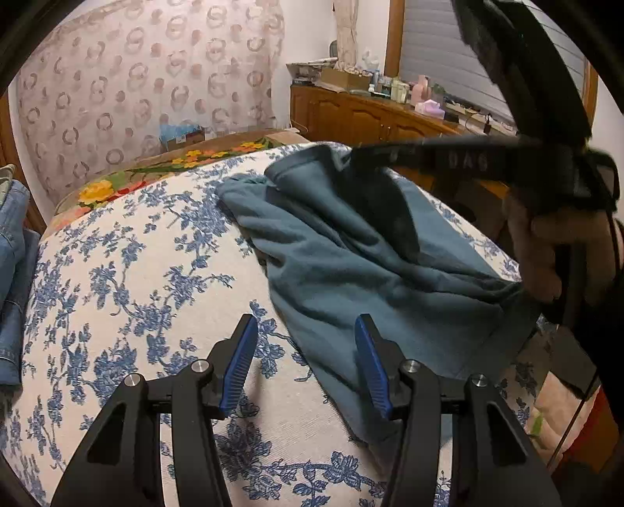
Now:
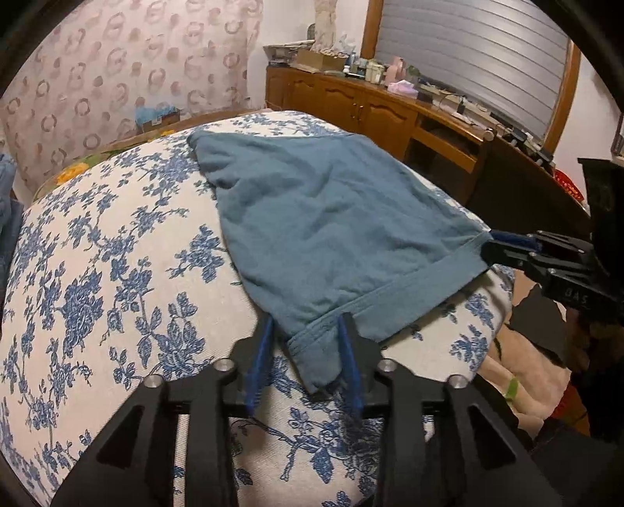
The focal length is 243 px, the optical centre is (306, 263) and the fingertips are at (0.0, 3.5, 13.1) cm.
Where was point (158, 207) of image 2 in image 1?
[195, 270]
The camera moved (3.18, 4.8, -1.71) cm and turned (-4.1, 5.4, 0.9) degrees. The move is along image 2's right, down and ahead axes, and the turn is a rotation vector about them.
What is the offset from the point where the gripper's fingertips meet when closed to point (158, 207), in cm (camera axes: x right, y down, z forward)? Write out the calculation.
Same point in image 1: (195, 270)
Lens distortion: too large to triangulate
Estimated depth: about 20.0 cm
Right of the camera: about -14.4 cm
Down from the camera: about -5.4 cm
From the fingertips = (right, down, depth) - fingertips = (-14.4, -5.4, 20.0) - (0.0, 3.5, 13.1) = (-14.4, -8.9, 6.9) cm
Between the fingers? no
